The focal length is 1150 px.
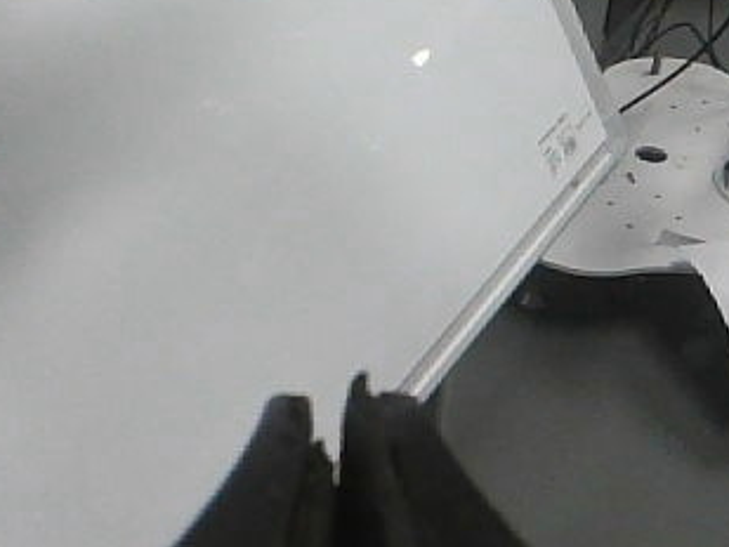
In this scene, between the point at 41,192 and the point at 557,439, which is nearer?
the point at 41,192

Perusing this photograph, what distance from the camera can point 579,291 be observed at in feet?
6.649

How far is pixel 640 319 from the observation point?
197.4 cm

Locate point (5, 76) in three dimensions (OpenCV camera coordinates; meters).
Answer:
(-0.139, -0.076, 0.444)

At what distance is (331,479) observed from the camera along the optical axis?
0.114 meters

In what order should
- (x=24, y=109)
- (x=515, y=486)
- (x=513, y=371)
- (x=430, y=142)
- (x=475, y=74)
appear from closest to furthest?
(x=24, y=109), (x=430, y=142), (x=475, y=74), (x=515, y=486), (x=513, y=371)

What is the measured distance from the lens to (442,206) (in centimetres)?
65.4

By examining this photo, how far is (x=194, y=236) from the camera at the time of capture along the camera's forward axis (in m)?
0.507

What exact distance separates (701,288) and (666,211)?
0.148 meters

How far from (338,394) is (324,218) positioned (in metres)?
0.088

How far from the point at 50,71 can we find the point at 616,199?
5.611 feet

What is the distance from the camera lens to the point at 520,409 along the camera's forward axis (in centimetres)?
180.4

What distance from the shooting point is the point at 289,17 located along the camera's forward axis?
1.859ft

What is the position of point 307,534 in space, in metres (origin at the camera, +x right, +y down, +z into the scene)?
(-0.005, 0.021, 0.097)

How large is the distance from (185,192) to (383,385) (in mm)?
158

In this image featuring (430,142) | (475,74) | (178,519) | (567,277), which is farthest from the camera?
(567,277)

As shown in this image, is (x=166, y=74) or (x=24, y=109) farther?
(x=166, y=74)

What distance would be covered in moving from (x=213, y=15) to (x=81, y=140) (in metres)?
0.100

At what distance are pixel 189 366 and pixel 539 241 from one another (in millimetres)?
315

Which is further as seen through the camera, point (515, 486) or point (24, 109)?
point (515, 486)

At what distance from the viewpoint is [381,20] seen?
0.624 meters

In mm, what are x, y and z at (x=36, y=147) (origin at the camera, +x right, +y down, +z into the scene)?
(-129, -50, 451)

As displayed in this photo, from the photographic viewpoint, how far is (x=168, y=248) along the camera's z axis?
496mm
